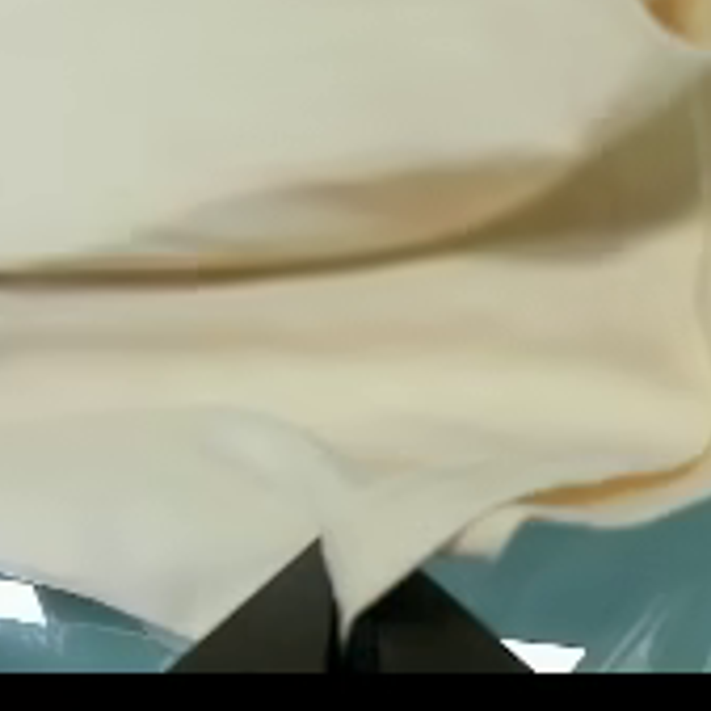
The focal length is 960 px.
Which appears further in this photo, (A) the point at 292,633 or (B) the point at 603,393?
(B) the point at 603,393

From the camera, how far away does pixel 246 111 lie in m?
0.256

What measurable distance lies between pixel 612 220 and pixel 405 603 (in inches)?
4.21

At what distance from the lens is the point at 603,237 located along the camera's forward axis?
0.727 feet

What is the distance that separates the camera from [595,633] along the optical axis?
9.89 inches

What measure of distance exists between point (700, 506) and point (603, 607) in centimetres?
4.2

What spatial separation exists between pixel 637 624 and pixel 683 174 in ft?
0.369

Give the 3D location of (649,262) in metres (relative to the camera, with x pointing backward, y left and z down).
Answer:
(-0.217, -0.066, -0.021)

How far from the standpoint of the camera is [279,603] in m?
0.153

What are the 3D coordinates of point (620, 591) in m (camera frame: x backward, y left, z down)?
(-0.243, -0.067, 0.059)

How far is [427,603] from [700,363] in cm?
9.7

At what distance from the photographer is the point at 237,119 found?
0.843ft

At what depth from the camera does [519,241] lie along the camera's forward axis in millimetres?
233

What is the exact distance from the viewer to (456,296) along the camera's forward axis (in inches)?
9.74

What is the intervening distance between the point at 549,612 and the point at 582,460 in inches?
1.86

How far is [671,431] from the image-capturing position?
223 mm

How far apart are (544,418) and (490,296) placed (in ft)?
0.111

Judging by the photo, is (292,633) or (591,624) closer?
(292,633)

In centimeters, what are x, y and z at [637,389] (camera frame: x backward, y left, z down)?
(-22.7, -6.6, 0.8)

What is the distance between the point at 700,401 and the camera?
0.713 ft
